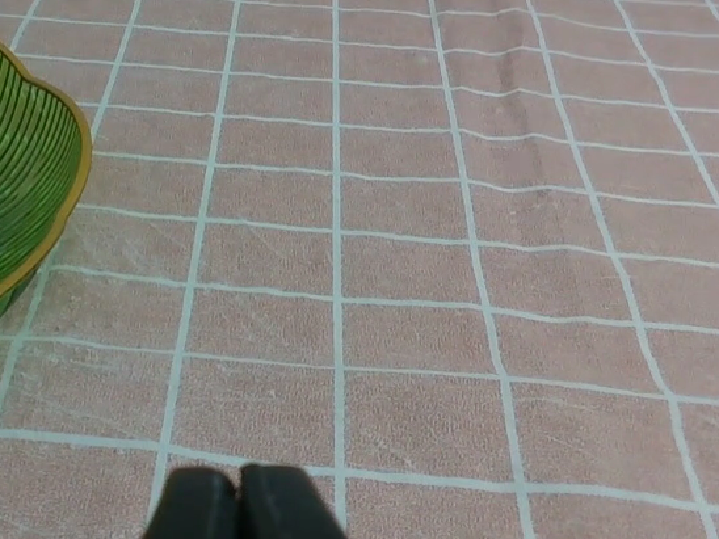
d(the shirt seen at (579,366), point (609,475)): Not visible.
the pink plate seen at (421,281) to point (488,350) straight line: Can't see any pink plate.
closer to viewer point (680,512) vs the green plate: Point (680,512).
